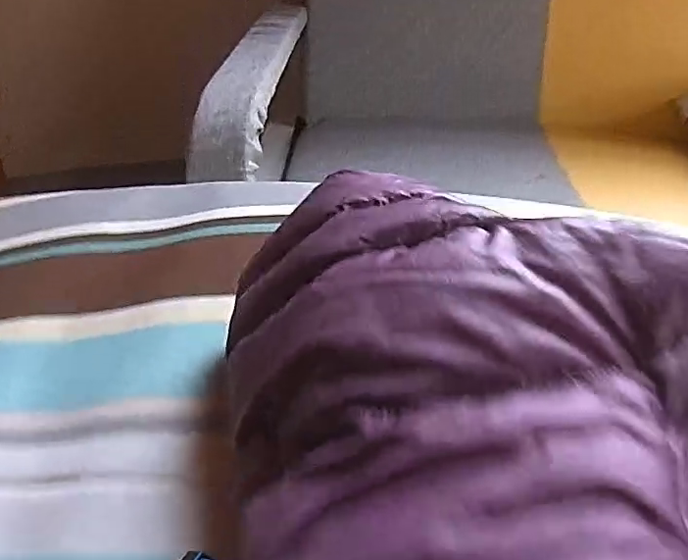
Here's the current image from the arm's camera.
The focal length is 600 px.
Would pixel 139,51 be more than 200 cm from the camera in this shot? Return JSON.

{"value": false}

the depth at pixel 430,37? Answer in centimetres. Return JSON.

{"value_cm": 86.3}

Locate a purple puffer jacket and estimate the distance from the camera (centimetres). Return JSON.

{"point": [518, 423], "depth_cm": 12.3}

